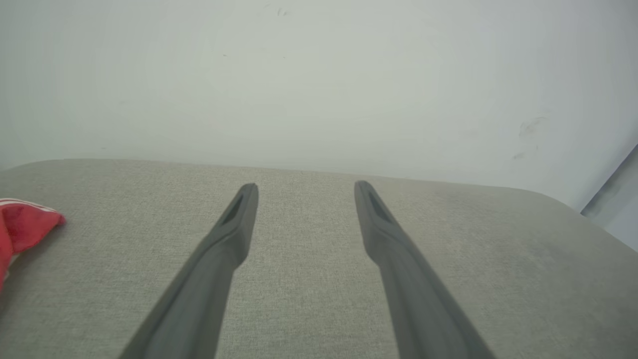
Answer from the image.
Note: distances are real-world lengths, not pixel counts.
The distance of the spot at pixel column 444, row 103 from the spot at pixel column 394, row 281 is about 64.7 cm.
The camera sees the spot at pixel column 585, row 113 at a depth of 69.2 cm.
From the spot at pixel column 497, row 75 to the spot at pixel column 67, row 291 it is 84.0 cm.
Checking the spot at pixel column 444, row 103 against the spot at pixel column 394, row 281, the farther from the camera turns out to be the spot at pixel column 444, row 103.
Between the spot at pixel column 109, row 100 and the spot at pixel column 497, row 75, the one that lies farther from the camera is the spot at pixel column 497, row 75.
